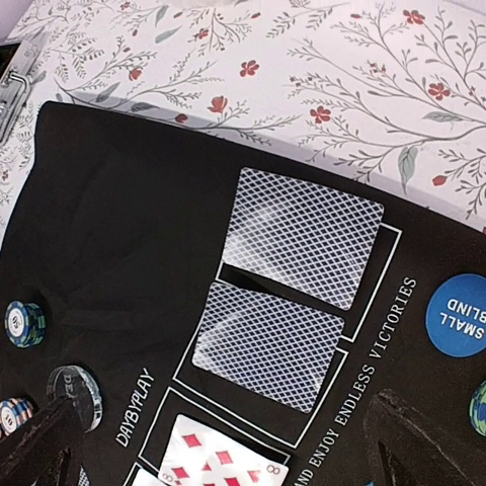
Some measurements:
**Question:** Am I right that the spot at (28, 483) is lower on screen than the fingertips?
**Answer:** Yes

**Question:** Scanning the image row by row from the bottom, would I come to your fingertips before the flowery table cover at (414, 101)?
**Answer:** Yes

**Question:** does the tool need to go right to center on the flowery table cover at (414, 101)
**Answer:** Yes

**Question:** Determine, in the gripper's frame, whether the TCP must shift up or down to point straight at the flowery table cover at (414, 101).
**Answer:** up

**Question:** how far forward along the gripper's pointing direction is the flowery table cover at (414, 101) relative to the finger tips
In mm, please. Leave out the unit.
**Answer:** 158

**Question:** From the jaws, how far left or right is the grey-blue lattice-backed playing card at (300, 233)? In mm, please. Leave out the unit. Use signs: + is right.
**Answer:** 46

